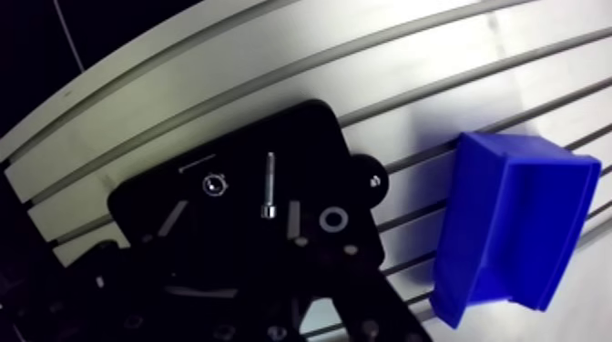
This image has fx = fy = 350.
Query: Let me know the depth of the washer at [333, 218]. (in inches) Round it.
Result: approximately 11 inches
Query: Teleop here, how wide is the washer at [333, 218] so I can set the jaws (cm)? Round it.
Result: approximately 2 centimetres
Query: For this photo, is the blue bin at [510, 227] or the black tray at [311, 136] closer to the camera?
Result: the black tray
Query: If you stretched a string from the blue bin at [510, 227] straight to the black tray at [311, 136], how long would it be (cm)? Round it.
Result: approximately 22 centimetres
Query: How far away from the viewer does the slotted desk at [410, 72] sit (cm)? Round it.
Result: approximately 24 centimetres
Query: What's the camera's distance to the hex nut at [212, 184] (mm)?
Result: approximately 261 millimetres
